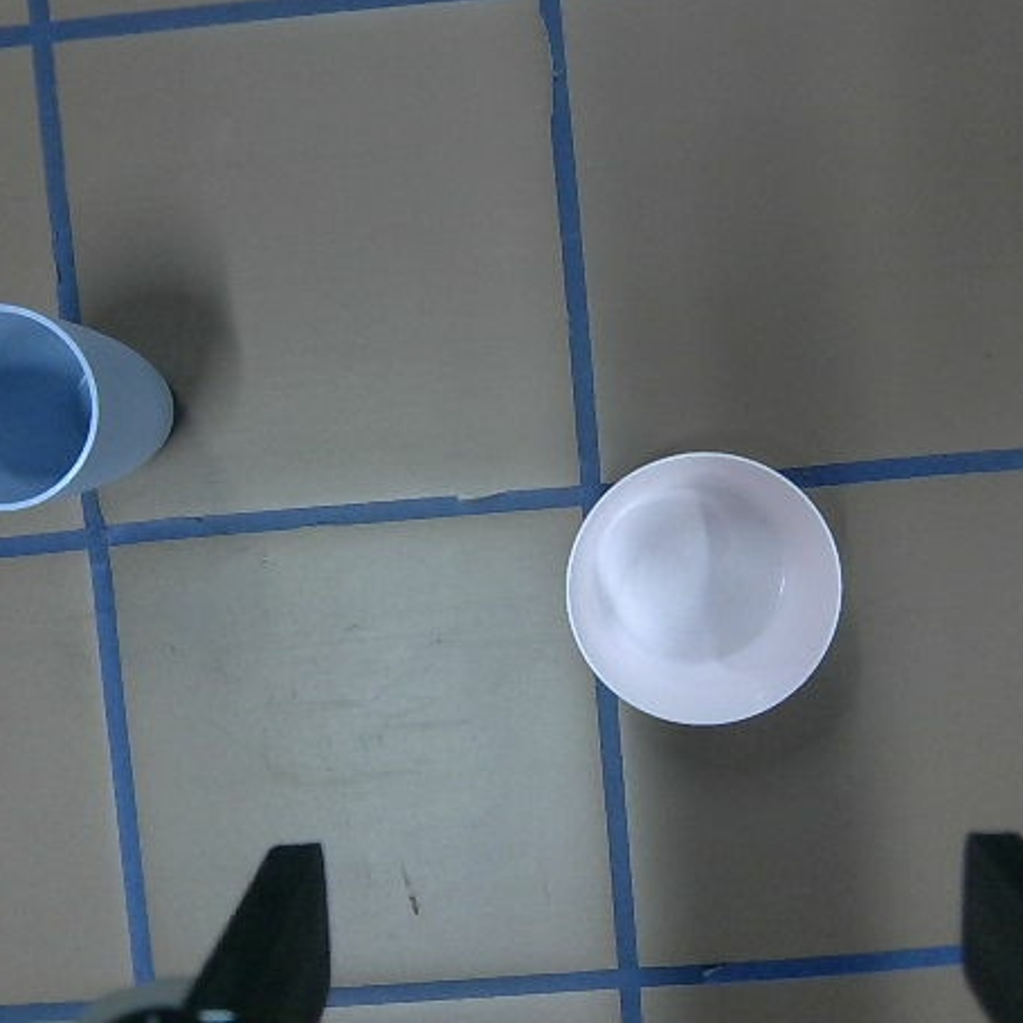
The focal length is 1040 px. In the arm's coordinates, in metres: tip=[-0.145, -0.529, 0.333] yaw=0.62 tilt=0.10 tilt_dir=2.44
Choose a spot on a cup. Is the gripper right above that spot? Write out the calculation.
Cup: at (23, 410)
Going straight down, the gripper lands at: (606, 594)
Error right in the image ≈ -0.261 m
Error up in the image ≈ 0.093 m
Image right, in the arm's axes = (cos(yaw), sin(yaw)) = (cos(0.62), sin(0.62)) = (0.814, 0.581)
Image up, in the arm's axes = (-sin(yaw), cos(yaw)) = (-0.581, 0.814)
Move = error right * image right + error up * image up = -0.261 * (0.814, 0.581) + 0.093 * (-0.581, 0.814) = (-0.266, -0.076) m
New position = tip + move = (-0.145, -0.529) + (-0.266, -0.076) = (-0.411, -0.605) m
Distance to move = sqrt((-0.266)^2 + (-0.076)^2) = 0.277 m
Lined up (within 0.02 m)? 0.277 >= 0.02, so no
